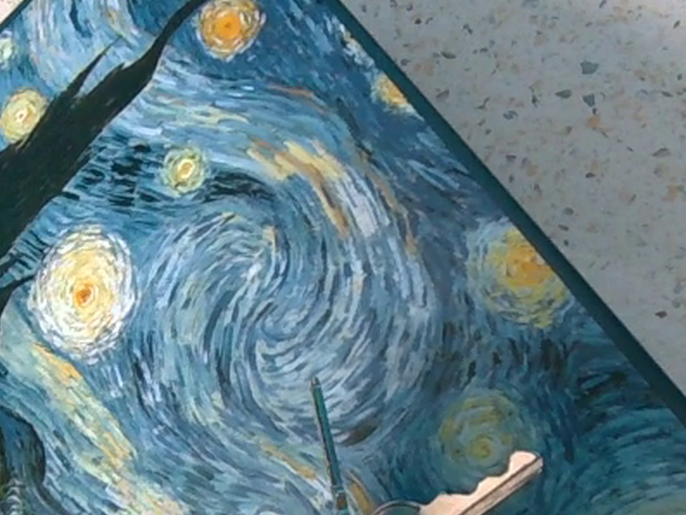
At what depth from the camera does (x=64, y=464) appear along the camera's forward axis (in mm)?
119

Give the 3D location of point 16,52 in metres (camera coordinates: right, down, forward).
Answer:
(-0.067, -0.042, 0.142)

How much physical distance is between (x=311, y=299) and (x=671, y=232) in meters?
0.101

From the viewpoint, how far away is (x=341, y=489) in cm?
10.1

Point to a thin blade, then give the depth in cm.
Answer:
[332, 455], 10.4 cm

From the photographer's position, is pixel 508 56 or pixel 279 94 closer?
pixel 279 94

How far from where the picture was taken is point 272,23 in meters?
0.123

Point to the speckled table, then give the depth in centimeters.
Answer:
[662,66], 17.3 centimeters

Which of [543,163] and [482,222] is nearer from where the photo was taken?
[482,222]

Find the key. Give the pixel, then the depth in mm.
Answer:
[486, 493], 95 mm

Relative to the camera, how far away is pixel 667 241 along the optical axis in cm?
16.3

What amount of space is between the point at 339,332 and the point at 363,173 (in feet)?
0.087

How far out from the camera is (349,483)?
0.336ft

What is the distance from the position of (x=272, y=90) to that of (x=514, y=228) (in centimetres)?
4.9

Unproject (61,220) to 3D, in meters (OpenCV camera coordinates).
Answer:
(-0.053, -0.007, 0.130)

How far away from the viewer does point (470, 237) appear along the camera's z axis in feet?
0.344

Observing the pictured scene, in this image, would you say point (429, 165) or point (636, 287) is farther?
point (636, 287)

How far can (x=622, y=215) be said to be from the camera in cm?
16.8

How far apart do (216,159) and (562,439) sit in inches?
2.91

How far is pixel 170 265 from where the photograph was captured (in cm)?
12.1
